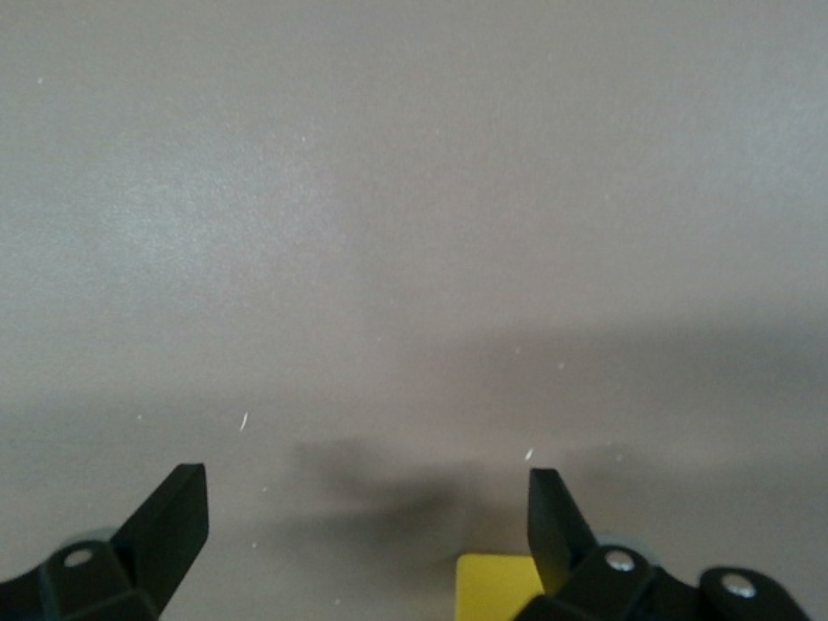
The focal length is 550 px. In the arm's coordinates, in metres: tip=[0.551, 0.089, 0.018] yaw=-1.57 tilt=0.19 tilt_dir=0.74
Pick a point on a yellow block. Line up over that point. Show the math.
Yellow block: pixel (495, 584)
Going straight down, the gripper lands at: (385, 459)
Offset right in the image ≈ 0.036 m
Offset up in the image ≈ -0.033 m
Image right, in the arm's axes = (cos(yaw), sin(yaw)) = (cos(-1.57), sin(-1.57)) = (0.001, -1.000)
Image up, in the arm's axes = (-sin(yaw), cos(yaw)) = (1.000, 0.001)
Move = offset right × image right + offset up × image up = 0.036 × (0.001, -1.000) + (-0.033) × (1.000, 0.001) = (-0.033, -0.036) m
Goal = tip + move = (0.551, 0.089) + (-0.033, -0.036) = (0.518, 0.053) m
Distance to move = √((-0.033)² + (-0.036)²) = 0.049 m
Already lined up (within 0.02 m)? 0.049 ≥ 0.02, so no
